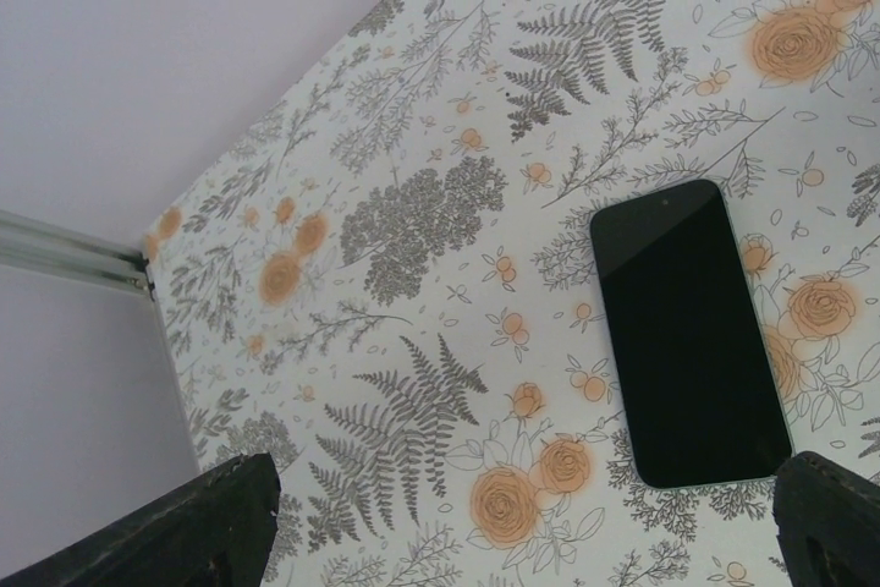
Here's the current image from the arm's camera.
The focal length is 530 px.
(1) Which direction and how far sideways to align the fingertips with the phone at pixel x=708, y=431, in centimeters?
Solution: 8.6 right
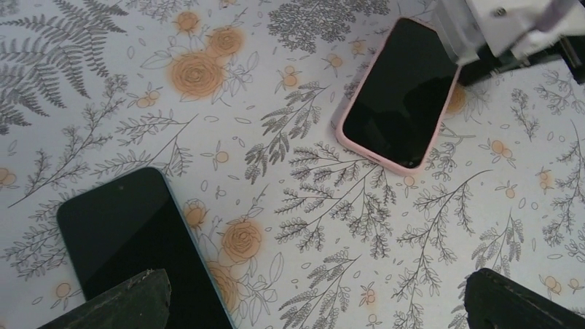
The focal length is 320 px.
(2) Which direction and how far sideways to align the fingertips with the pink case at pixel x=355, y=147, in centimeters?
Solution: 3.1 right
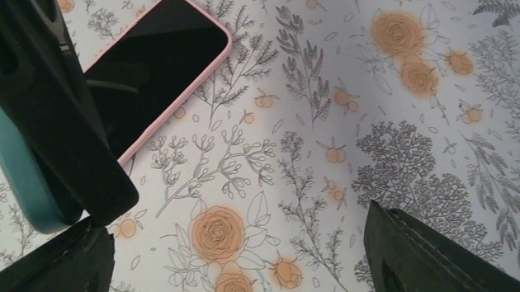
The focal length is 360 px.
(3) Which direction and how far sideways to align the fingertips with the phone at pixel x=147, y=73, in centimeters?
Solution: 8.0 left
